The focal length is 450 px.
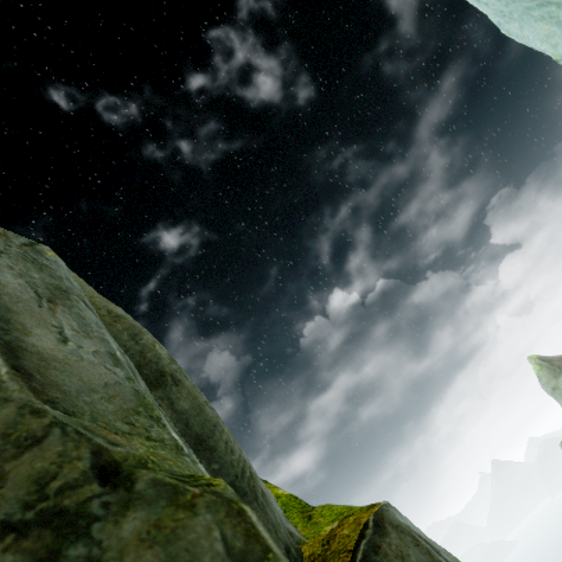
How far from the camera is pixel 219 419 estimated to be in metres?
2.23

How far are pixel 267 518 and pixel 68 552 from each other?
4.81 ft

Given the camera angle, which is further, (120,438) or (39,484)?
(120,438)

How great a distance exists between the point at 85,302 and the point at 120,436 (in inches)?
34.7

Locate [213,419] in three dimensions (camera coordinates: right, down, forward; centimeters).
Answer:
(-31, 65, 218)

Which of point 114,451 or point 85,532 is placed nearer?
point 85,532

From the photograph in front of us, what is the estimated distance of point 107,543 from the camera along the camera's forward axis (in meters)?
0.65

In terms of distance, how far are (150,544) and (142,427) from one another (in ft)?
1.37

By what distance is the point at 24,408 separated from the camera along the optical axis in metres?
0.84

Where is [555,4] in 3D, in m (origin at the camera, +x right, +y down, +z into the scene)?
(1.49, -1.50, 2.22)

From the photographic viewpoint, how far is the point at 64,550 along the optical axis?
63 centimetres

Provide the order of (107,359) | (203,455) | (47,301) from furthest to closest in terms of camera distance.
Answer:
(203,455), (47,301), (107,359)

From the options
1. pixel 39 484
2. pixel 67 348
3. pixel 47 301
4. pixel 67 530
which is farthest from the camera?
pixel 47 301

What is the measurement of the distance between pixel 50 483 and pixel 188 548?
0.75 ft

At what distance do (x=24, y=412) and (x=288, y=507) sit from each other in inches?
115

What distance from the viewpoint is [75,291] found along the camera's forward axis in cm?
168

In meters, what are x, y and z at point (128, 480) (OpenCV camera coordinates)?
(-0.24, 0.32, 0.75)

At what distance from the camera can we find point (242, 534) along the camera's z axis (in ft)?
2.39

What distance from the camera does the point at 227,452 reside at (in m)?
2.08

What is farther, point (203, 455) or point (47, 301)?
point (203, 455)

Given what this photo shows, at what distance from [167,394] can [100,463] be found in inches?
56.9

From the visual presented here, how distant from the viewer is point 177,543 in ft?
2.21

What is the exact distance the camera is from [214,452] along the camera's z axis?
6.71ft
